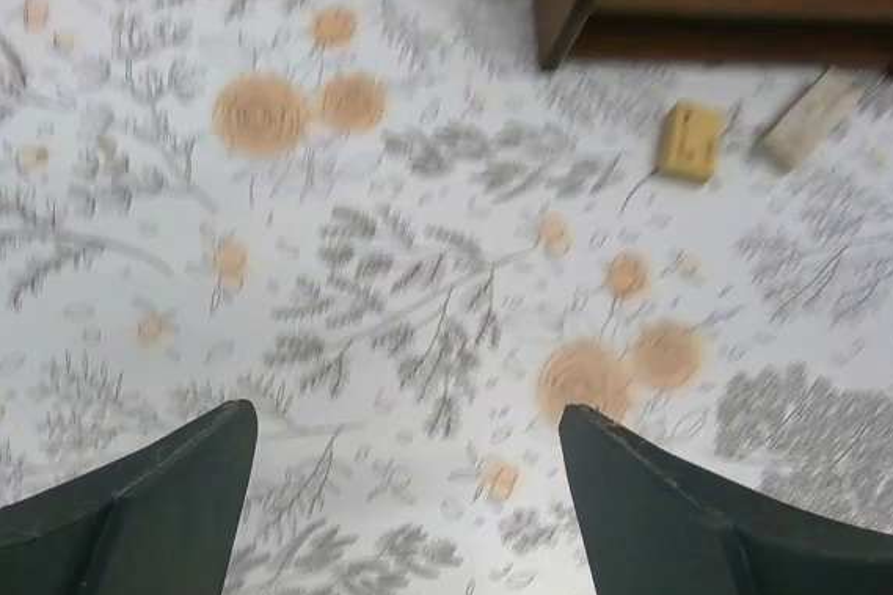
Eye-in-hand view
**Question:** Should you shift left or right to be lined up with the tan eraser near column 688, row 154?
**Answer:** right

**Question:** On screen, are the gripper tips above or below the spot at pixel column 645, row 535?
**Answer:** above

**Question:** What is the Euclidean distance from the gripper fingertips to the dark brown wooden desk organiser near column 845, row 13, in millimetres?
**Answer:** 260

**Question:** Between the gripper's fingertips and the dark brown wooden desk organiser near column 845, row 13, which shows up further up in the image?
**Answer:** the dark brown wooden desk organiser near column 845, row 13

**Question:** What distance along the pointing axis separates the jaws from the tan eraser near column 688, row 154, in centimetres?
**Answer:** 15.9

